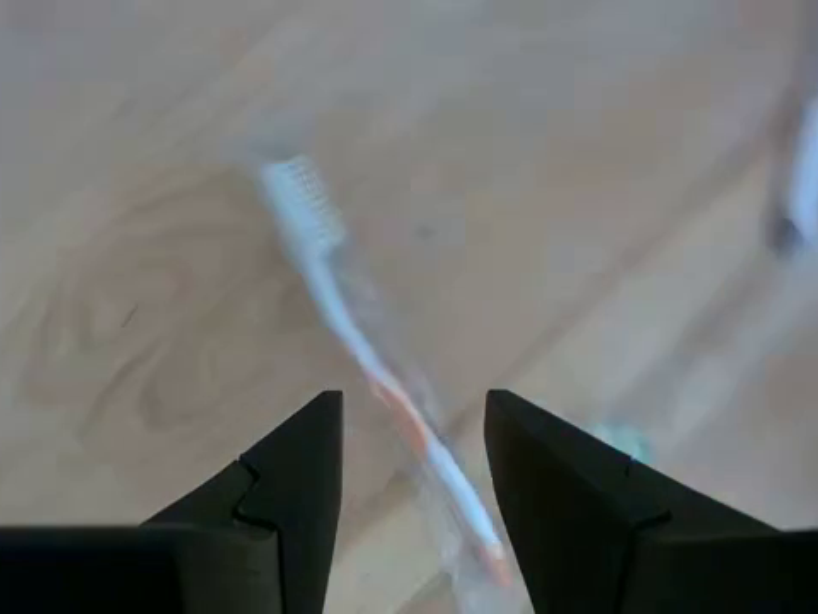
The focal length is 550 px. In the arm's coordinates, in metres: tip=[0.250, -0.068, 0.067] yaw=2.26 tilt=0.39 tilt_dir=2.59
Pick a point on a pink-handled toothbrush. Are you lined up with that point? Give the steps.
Pink-handled toothbrush: at (341, 307)
Spot straight below the gripper: (310, 325)
Gap right in the image ≈ 0.010 m
Gap up in the image ≈ 0.005 m
Image right, in the arm's axes = (cos(yaw), sin(yaw)) = (cos(2.26), sin(2.26)) = (-0.636, 0.772)
Image up, in the arm's axes = (-sin(yaw), cos(yaw)) = (-0.772, -0.636)
Move = gap right × image right + gap up × image up = 0.010 × (-0.636, 0.772) + 0.005 × (-0.772, -0.636) = (-0.010, 0.005) m
Goal = tip + move = (0.250, -0.068) + (-0.010, 0.005) = (0.240, -0.063) m
Distance to move = √((-0.010)² + 0.005²) = 0.011 m
Lined up (within 0.02 m)? 0.011 < 0.02, so yes
